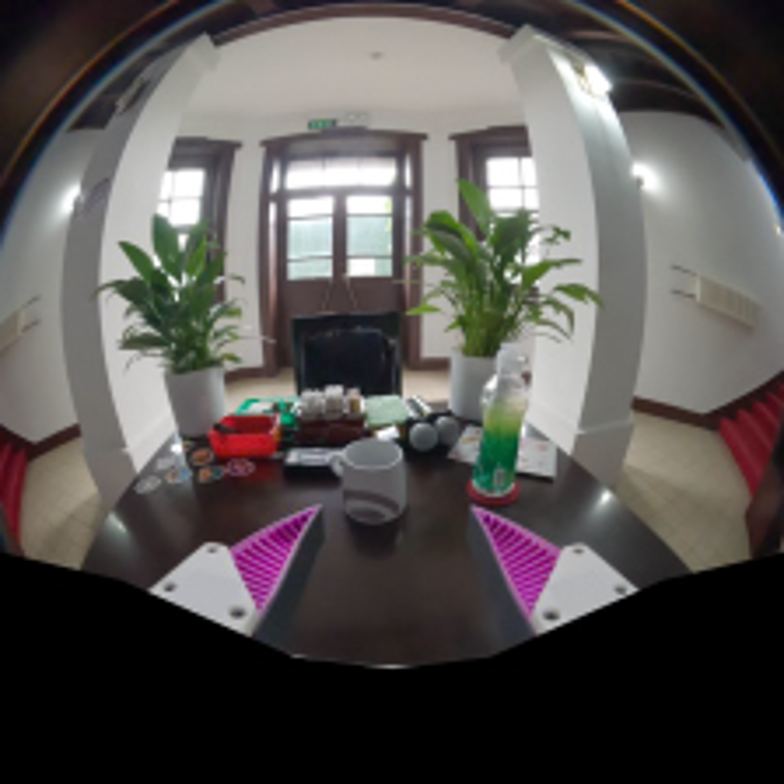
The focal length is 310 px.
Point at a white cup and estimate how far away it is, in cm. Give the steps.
Location: (372, 481)
Edge pixels: (341, 481), (404, 481)
Apparent size = 404 - 341 = 63 px
Physical size ~ 8.4 cm
Depth = focal length * physical size / apparent size = 310 * 8.4 / 63 = 41.3 cm
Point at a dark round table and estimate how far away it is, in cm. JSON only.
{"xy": [386, 579], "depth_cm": 30.6}
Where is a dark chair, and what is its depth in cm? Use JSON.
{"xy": [348, 355], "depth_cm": 108.0}
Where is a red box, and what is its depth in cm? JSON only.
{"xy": [246, 439], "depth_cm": 53.2}
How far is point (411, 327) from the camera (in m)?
3.551
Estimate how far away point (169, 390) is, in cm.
57.3
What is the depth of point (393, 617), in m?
0.254
